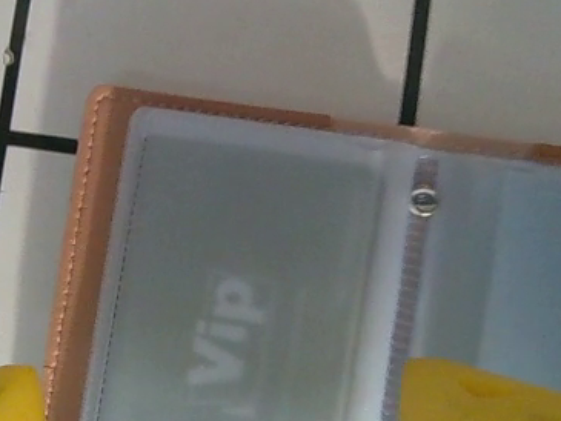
**From where this photo was taken, how far away is the spot at column 3, row 186? No need to be exact.**
15 cm

**Does the spot at column 314, row 112 fall at a range of less than 6.9 cm from the camera?**
no

**Identify the one closer to the camera: the spot at column 552, row 420 or the spot at column 175, row 119.**
the spot at column 552, row 420

**Estimate depth: the spot at column 521, row 231. No need to be exact.**
14 cm

**Range to the spot at column 404, row 261? No need to be exact.**
14 cm

**What's the range from the camera to the spot at column 348, row 332? No need to be exact.**
14 cm

